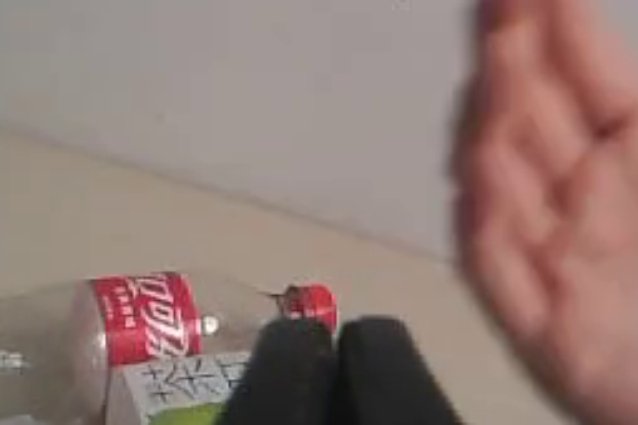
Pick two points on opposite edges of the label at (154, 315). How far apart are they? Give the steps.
True size ≈ 4.5 cm
Opposite edges: (103, 324), (197, 308)
Size in the image = √((197 - 103)² + (324 - 308)²) = 95 px
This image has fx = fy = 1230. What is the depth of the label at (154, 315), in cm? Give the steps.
Distance = focal length × true size / size in the image = 1230 × 4.5 / 95 = 58.3 cm
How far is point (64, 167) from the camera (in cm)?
82.5
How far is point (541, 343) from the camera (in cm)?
27.7
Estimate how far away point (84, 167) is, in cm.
82.9
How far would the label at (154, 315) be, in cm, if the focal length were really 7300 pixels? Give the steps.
Distance = focal length × true size / size in the image = 7300 × 4.5 / 95 = 345.8 cm
